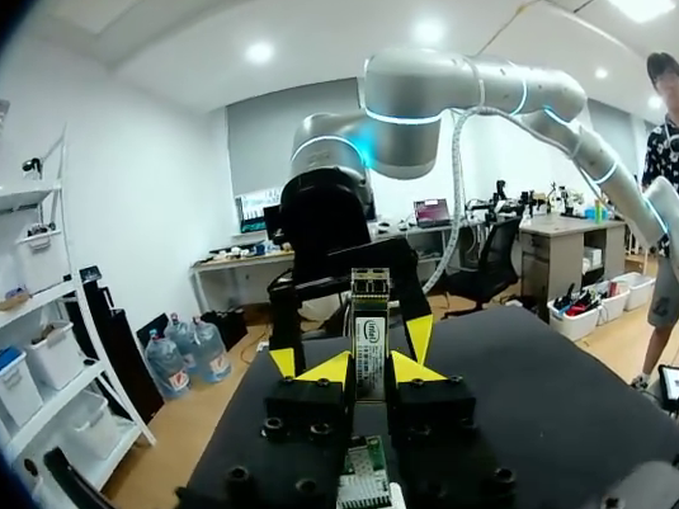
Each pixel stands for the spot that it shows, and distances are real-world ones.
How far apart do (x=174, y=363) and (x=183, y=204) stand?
1681mm

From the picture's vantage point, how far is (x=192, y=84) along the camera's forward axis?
1970 mm

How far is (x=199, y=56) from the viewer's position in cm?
154.9

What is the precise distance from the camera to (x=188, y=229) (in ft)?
8.399

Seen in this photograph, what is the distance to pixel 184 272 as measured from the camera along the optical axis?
2.441 metres

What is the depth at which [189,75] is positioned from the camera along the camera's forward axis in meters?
1.791

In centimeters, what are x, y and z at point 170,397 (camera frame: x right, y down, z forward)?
(-126.4, 102.7, 145.4)

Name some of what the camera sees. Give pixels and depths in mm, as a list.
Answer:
- module [369, 316]: 96 mm

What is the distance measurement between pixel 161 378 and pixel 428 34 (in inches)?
138.12

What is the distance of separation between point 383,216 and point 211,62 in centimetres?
245.7

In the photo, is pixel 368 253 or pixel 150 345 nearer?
pixel 368 253

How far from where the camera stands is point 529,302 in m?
1.485

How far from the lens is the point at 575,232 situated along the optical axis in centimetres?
136.7

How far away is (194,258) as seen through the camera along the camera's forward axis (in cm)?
264.0

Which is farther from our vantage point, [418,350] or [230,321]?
[230,321]

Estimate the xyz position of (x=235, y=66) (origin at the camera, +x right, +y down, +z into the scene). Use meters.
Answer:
(-1.035, -1.740, 1.917)

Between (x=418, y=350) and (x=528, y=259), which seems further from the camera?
(x=528, y=259)

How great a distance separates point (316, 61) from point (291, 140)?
3.330 feet
